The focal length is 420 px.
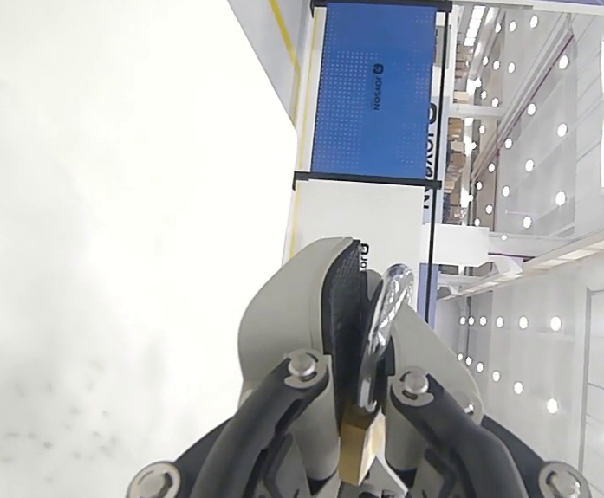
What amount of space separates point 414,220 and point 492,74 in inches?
189.90

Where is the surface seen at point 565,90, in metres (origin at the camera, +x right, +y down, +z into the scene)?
(4.010, -2.466, 5.922)

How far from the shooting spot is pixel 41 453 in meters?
0.241

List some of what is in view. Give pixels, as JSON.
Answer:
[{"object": "silver shackle", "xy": [386, 313]}]

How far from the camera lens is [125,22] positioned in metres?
0.284

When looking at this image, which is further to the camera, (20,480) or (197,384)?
(197,384)

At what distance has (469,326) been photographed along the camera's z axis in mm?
7073

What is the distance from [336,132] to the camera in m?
3.329

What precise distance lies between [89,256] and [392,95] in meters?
3.322

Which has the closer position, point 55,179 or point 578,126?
point 55,179

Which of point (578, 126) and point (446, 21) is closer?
point (446, 21)

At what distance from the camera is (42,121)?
0.757 feet

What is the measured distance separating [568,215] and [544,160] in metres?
0.954

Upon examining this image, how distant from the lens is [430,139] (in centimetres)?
316.0

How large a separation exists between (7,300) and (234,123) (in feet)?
1.012

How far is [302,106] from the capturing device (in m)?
3.385

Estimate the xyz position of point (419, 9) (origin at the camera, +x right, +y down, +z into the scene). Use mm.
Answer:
(930, -1904, 3288)

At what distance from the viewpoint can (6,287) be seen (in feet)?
0.708
